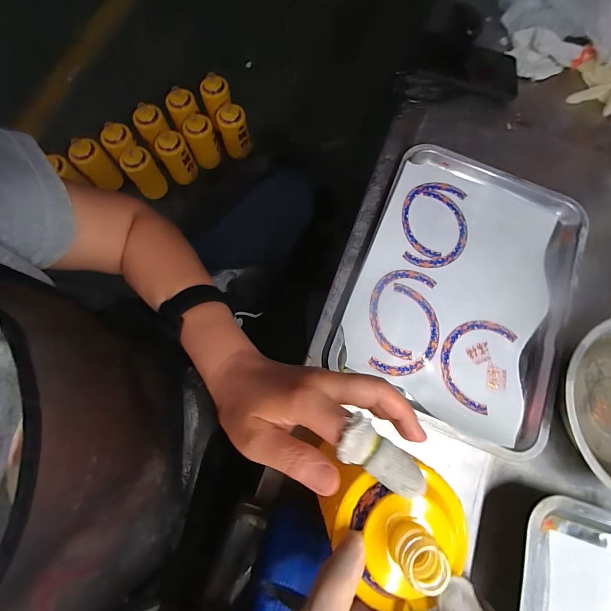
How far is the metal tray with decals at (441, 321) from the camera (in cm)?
40.5
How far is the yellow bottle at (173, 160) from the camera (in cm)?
107.2
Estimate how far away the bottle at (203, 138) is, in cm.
105.1
